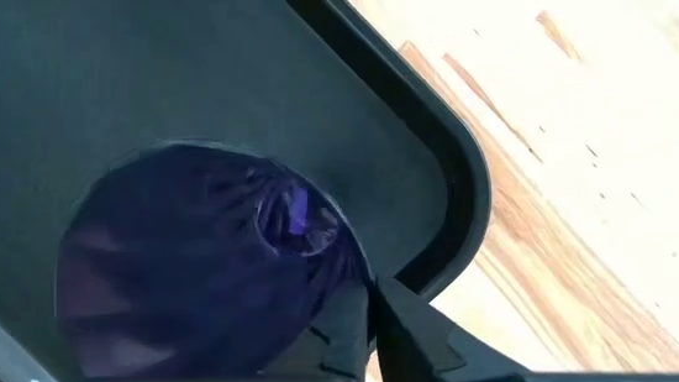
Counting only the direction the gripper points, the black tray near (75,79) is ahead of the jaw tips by 18.7 cm.
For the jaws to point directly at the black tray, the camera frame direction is up.
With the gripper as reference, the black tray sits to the left.
